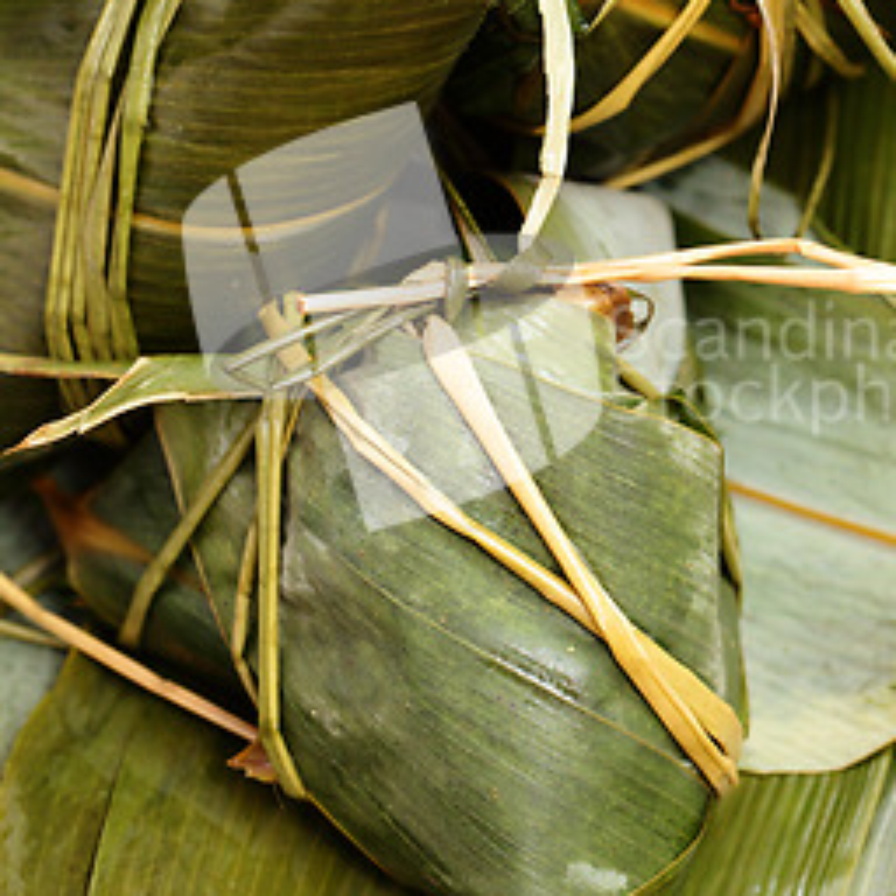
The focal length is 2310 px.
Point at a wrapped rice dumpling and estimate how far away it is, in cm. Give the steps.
Position in the image: (467, 607)
Endpoints: (264, 355), (677, 887)
Size in the image = √((677 − 264)² + (887 − 355)²) = 673 px
Physical size ≈ 8.5 cm
Depth = focal length × physical size / size in the image = 2310 × 8.5 / 673 = 29.2 cm
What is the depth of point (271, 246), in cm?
29.3
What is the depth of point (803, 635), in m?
0.331
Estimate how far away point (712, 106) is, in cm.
32.9
